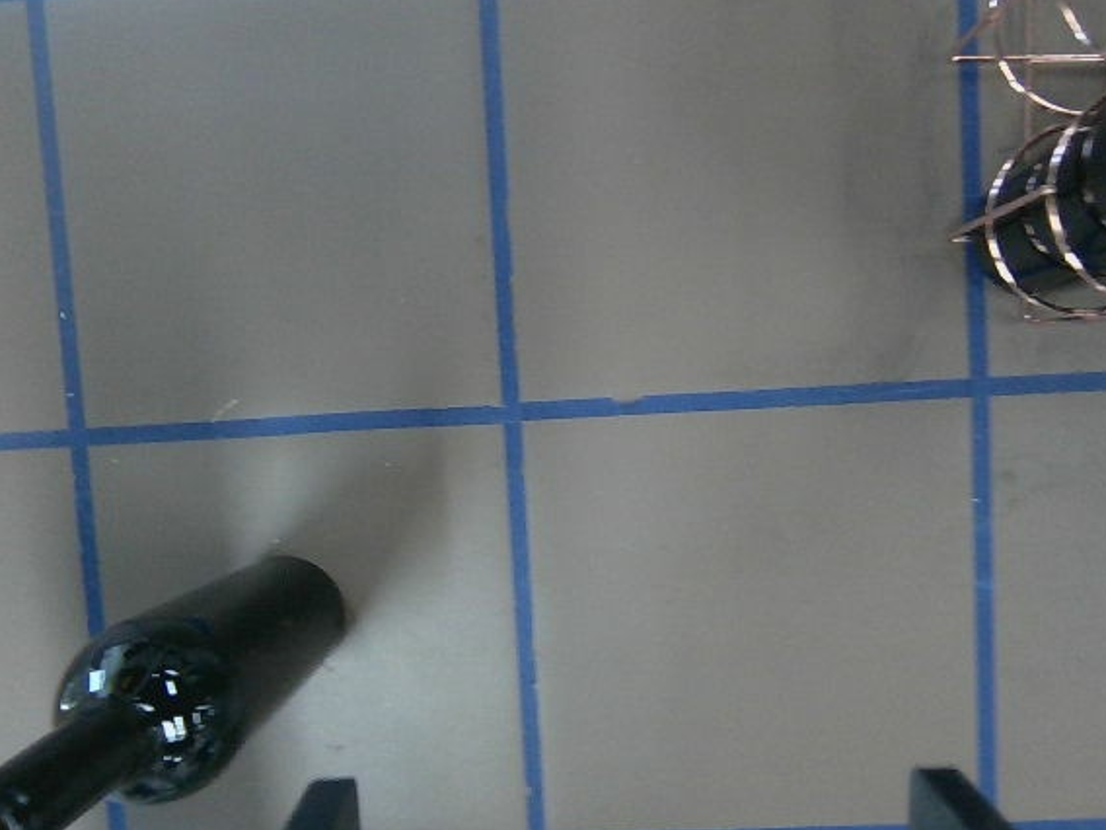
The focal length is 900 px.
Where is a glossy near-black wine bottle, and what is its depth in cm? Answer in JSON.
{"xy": [164, 694], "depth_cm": 32.7}
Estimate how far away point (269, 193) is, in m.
0.478
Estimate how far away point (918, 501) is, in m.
0.472
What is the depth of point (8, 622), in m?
0.506
